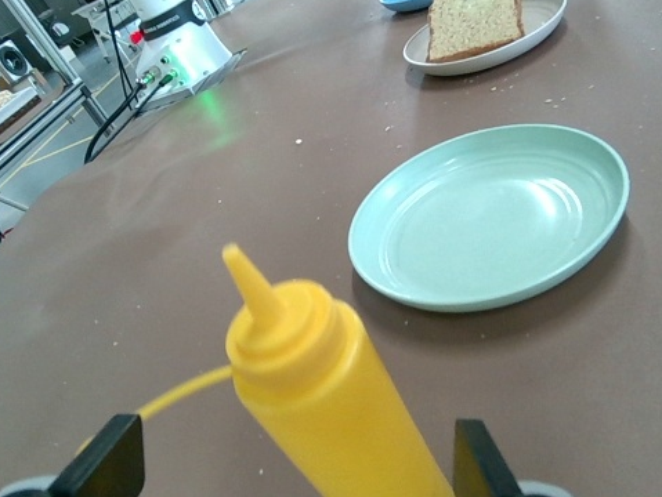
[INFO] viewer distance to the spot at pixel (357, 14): 101 centimetres
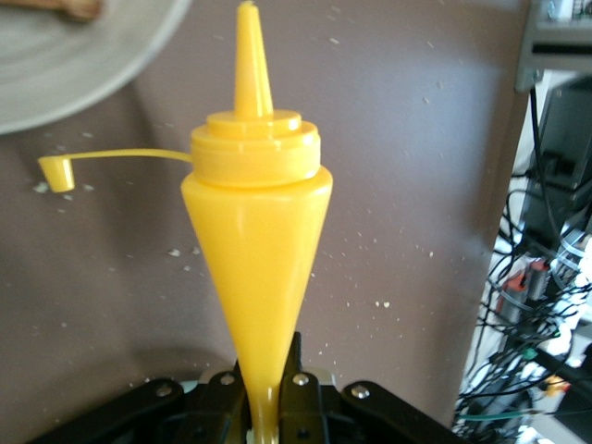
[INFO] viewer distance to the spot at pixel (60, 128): 16 centimetres
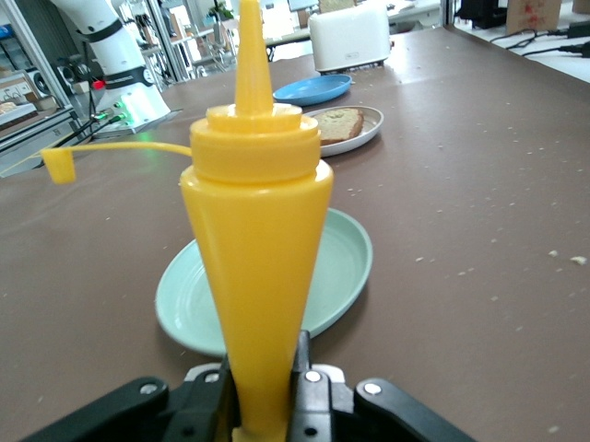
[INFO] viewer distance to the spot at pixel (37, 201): 67 centimetres
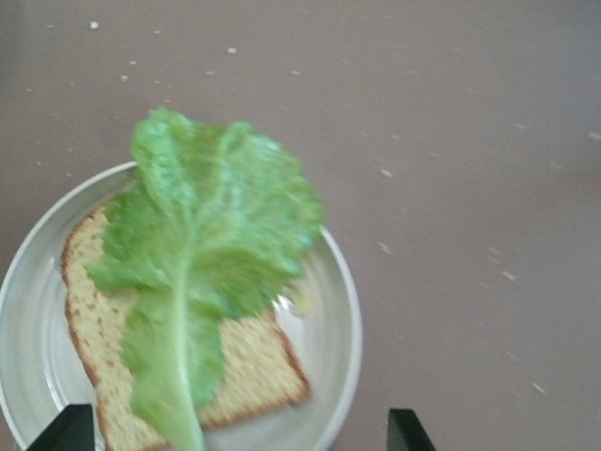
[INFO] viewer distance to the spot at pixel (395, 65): 33 centimetres
